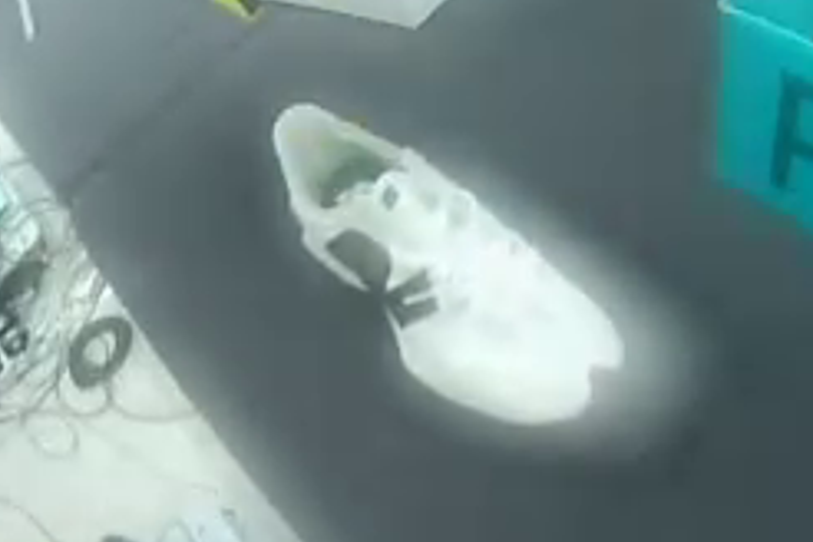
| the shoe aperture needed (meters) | 0.095 |
